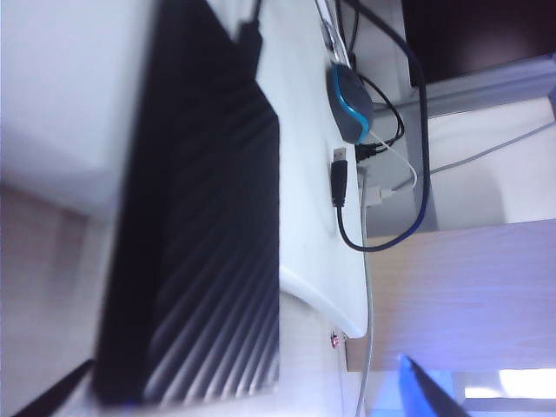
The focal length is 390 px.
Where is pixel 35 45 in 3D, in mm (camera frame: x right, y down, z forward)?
(-52, -34, 83)

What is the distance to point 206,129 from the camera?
122 millimetres

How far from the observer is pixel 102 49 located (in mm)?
102

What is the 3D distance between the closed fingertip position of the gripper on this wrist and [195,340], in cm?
1.5

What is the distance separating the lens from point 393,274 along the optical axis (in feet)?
2.014

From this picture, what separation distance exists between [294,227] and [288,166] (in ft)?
0.127

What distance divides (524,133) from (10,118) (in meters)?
0.812

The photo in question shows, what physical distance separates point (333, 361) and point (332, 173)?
0.282 m

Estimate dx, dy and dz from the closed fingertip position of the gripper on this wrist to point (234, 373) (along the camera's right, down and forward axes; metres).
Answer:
(-0.006, 0.010, 0.021)

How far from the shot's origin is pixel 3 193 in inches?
5.12

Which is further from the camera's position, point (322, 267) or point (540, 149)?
point (540, 149)

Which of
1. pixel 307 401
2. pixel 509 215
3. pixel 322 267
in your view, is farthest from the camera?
pixel 509 215

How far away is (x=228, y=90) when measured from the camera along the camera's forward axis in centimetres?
14.0

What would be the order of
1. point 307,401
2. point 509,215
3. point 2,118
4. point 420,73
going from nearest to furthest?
1. point 2,118
2. point 307,401
3. point 420,73
4. point 509,215

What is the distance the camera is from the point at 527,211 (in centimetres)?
68.8

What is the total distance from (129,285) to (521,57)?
592 millimetres

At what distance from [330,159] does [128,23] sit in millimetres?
282

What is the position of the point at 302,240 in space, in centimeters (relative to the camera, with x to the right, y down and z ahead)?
(1.1, 2.0, 25.4)

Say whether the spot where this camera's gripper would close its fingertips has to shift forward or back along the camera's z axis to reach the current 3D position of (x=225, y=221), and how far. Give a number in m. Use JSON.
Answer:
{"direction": "forward", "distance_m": 0.029}

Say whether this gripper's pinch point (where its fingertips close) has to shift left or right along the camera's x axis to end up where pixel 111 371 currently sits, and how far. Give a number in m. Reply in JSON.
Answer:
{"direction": "left", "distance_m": 0.026}

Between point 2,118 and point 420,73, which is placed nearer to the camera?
point 2,118

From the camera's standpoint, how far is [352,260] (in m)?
0.414

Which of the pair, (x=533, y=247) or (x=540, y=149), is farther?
(x=540, y=149)

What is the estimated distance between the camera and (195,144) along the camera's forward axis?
114mm

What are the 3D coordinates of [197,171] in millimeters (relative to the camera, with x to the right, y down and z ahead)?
(-25, -11, 113)

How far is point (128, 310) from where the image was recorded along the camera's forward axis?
3.37 inches

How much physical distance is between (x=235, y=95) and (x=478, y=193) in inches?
26.59
